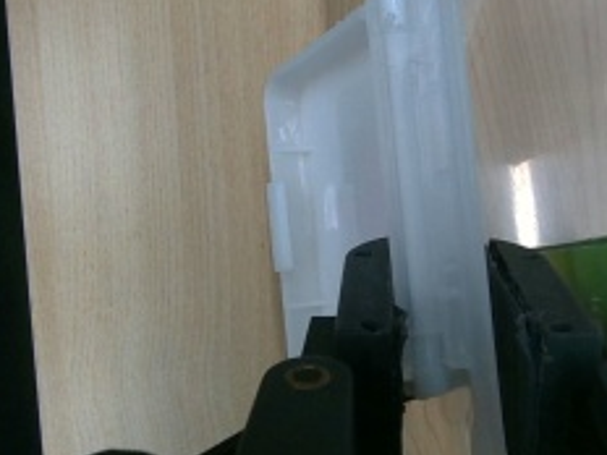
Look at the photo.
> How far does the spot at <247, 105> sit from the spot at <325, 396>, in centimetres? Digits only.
13.4
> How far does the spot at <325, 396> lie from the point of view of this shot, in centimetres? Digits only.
6.6
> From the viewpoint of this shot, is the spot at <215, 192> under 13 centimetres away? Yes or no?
no
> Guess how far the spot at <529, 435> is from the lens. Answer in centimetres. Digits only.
7.0
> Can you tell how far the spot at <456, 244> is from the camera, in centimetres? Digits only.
7.8
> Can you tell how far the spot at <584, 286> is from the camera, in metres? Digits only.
0.077
